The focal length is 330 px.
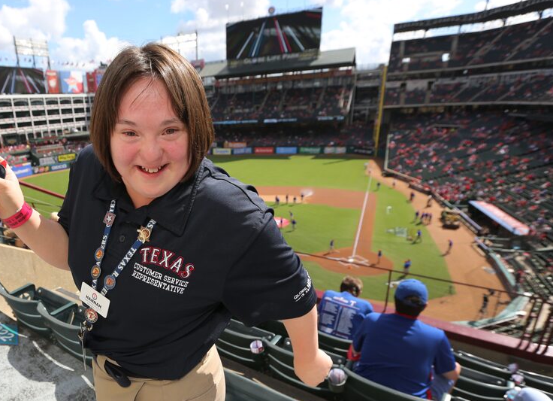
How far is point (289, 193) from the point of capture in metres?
25.9

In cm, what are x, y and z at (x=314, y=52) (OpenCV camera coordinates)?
(543, -2131, 4906)

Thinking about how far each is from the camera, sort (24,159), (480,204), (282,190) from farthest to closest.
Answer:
(24,159)
(282,190)
(480,204)

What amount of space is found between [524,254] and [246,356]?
54.1ft

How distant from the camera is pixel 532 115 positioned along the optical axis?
1206 inches

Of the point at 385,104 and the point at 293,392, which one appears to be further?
the point at 385,104

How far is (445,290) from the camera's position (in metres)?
12.6

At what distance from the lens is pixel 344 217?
2072 cm

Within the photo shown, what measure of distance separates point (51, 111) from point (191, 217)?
69553mm

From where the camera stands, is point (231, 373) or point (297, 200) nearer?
point (231, 373)

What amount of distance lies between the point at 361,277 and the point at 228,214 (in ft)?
43.5

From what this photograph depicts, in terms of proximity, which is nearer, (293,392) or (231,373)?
(231,373)

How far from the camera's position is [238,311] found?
3.83 feet

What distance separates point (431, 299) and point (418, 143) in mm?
27998

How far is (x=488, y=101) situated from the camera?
3735 cm

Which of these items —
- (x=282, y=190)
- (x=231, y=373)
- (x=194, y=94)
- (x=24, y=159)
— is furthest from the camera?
(x=24, y=159)

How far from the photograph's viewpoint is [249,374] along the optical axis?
341 cm

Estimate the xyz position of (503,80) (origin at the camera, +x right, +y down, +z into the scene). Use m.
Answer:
(24.82, -13.16, 37.85)

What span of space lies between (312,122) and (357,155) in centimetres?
1072

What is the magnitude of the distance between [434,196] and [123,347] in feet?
86.3

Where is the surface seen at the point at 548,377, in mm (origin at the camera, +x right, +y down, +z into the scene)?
(2993, 1944, 3712)

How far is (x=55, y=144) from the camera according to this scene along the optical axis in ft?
166

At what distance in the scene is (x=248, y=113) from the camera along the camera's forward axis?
51.8m
